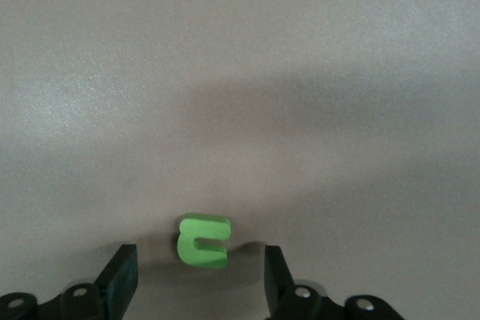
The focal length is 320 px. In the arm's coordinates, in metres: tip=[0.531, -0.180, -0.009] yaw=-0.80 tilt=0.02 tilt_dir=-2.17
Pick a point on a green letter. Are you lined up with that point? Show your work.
Green letter: at (188, 241)
Where the gripper would land: (199, 271)
Error right in the image ≈ -0.004 m
Error up in the image ≈ 0.020 m
Image right, in the arm's axes = (cos(yaw), sin(yaw)) = (cos(-0.80), sin(-0.80)) = (0.697, -0.717)
Image up, in the arm's axes = (-sin(yaw), cos(yaw)) = (0.717, 0.697)
Move = error right × image right + error up × image up = -0.004 × (0.697, -0.717) + 0.020 × (0.717, 0.697) = (0.012, 0.017) m
Goal = tip + move = (0.531, -0.180) + (0.012, 0.017) = (0.543, -0.163) m
Length of the move = √(0.012² + 0.017²) = 0.021 m
Lined up (within 0.02 m)? 0.021 ≥ 0.02, so no
